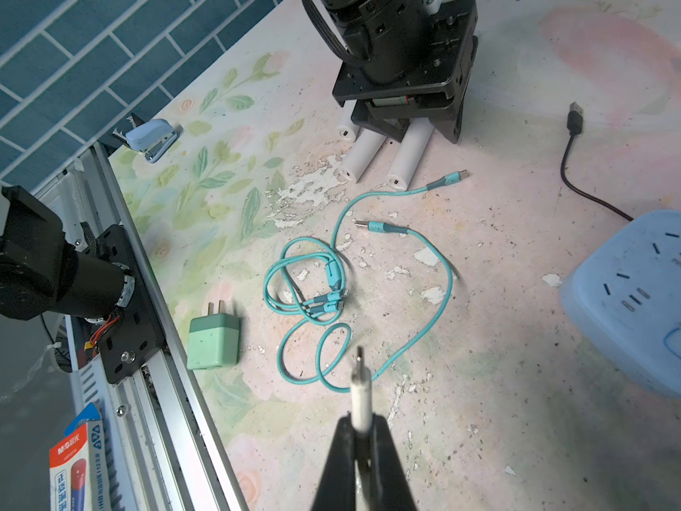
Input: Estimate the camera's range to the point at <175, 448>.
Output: 0.278 metres
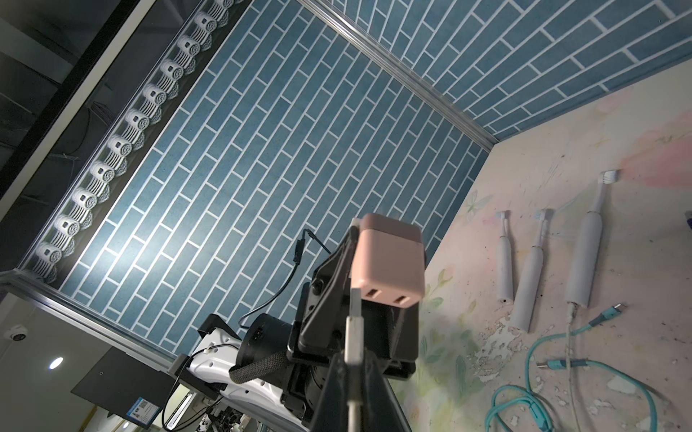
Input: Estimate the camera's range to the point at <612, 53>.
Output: 0.429 metres
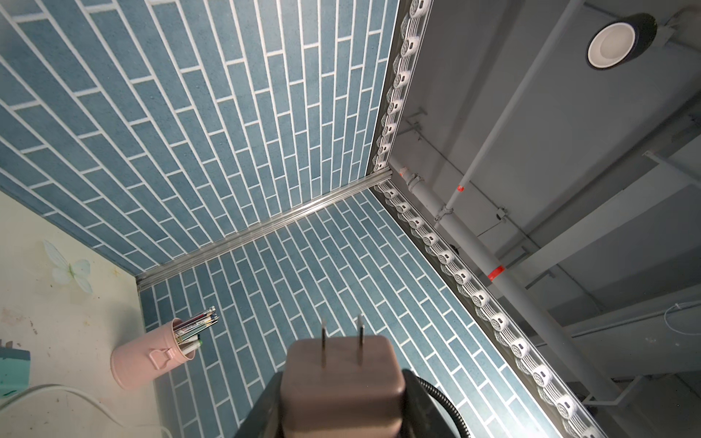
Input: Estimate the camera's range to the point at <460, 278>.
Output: 0.791 metres
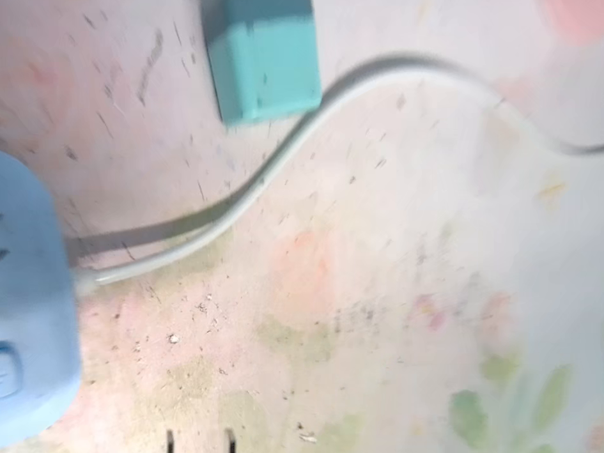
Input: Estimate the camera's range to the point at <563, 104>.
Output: 0.341 metres
